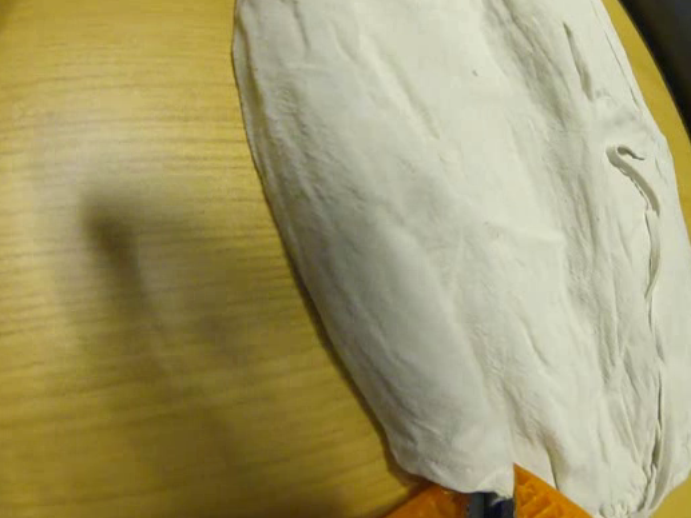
[INFO] the spot at <415, 421> z-depth (centimetres): 11.6
[INFO] farther from lens, the spot at <350, 204> or the spot at <189, 445>: spot at <350, 204>
[INFO] depth at the spot at <166, 362> (centimetres): 10.3
[INFO] point-to-point distance the spot at <166, 362>–the spot at <213, 208> (centimetres): 4.8
[INFO] Euclidean distance the spot at <267, 438> to the spot at <189, 445> (centimetres): 2.3
[INFO] distance camera to the spot at <235, 406> (centimetres): 10.7
[INFO] the spot at <267, 438> range from camera (centimetres): 10.8
